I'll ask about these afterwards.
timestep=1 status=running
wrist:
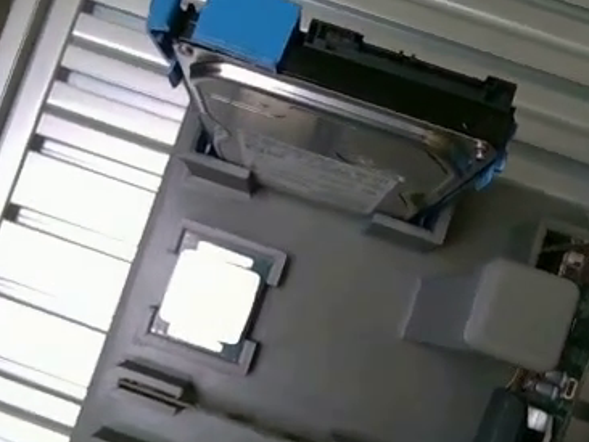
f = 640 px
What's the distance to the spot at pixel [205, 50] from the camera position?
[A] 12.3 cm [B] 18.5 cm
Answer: [B] 18.5 cm
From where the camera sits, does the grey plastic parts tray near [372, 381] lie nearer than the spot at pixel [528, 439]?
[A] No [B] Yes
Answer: [A] No
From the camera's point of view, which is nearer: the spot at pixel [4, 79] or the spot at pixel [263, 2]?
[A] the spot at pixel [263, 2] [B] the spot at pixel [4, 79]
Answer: [A] the spot at pixel [263, 2]
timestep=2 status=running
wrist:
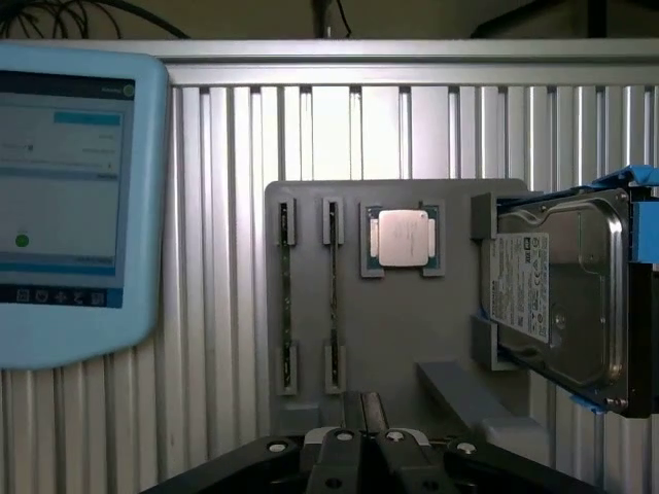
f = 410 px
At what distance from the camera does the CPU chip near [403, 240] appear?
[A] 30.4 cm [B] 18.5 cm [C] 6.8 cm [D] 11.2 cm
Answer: [A] 30.4 cm
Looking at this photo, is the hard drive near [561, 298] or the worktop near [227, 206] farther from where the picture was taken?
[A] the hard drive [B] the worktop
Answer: [B] the worktop
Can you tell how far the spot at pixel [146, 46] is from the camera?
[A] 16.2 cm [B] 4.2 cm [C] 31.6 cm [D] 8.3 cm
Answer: [C] 31.6 cm
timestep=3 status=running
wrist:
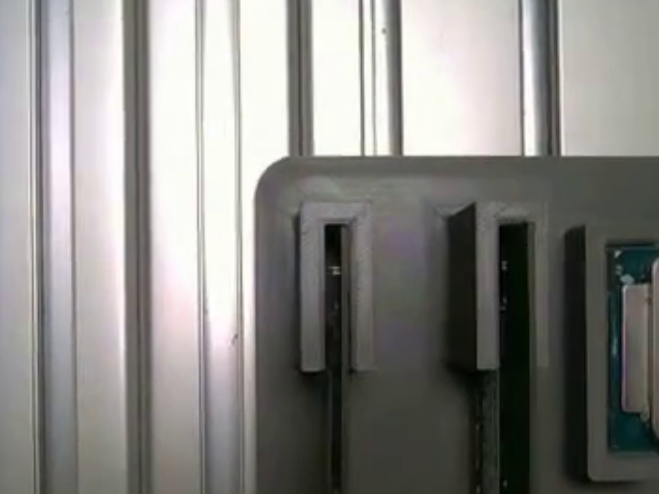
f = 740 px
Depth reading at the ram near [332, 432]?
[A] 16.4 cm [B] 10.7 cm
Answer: [A] 16.4 cm
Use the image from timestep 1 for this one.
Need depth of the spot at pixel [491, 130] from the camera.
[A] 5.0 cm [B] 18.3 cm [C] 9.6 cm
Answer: [B] 18.3 cm
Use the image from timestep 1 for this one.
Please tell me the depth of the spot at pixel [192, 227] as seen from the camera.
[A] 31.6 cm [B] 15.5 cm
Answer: [A] 31.6 cm
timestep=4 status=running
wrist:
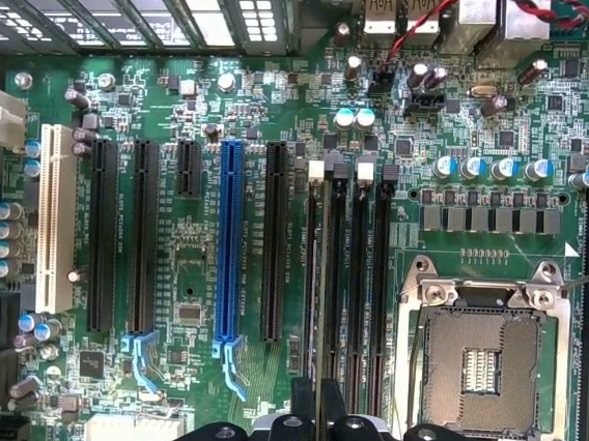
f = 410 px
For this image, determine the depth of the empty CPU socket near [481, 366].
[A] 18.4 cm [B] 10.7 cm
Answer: [A] 18.4 cm
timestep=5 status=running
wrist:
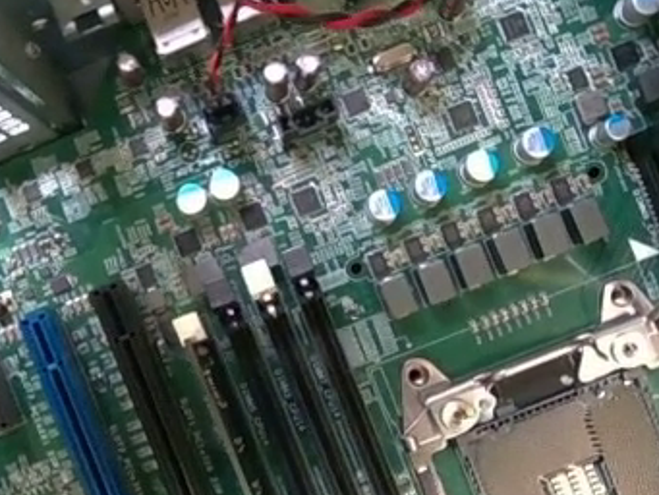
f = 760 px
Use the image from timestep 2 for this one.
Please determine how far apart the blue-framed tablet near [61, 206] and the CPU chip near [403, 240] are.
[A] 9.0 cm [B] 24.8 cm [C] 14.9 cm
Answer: [B] 24.8 cm
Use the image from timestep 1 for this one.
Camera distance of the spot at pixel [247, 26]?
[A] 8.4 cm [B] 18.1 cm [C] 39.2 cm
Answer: [B] 18.1 cm
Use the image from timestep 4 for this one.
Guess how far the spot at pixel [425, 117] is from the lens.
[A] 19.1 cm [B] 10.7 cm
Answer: [A] 19.1 cm
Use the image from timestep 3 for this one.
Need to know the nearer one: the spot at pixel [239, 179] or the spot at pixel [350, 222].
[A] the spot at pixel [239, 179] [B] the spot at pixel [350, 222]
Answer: [B] the spot at pixel [350, 222]
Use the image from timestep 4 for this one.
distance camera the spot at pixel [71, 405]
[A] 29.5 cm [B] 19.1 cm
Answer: [B] 19.1 cm
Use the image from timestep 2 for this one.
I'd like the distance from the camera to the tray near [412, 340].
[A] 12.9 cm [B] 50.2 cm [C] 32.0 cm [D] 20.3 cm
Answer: [C] 32.0 cm
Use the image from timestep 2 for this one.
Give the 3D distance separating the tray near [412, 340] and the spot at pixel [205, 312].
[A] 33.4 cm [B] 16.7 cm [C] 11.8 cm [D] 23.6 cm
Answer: [B] 16.7 cm
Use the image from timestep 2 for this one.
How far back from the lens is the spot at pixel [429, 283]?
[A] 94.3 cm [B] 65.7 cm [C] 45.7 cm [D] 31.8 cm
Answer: [D] 31.8 cm
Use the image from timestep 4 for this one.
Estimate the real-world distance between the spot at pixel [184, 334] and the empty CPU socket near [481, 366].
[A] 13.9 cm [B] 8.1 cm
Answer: [A] 13.9 cm
